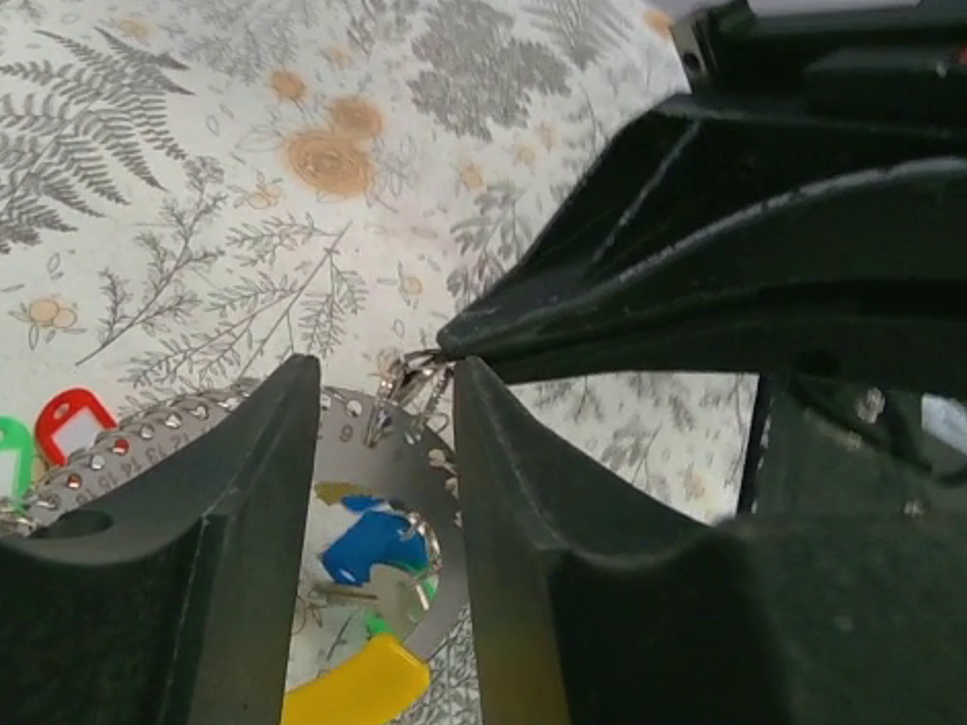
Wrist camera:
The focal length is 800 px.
From this camera angle, which side of the red key @ (74, 417) should you avoid searching to find the yellow handle: left or right?
Answer: left
Would it be a mistake to describe the yellow handle as being to the left of the red key @ (74, 417) in this photo?
Answer: yes
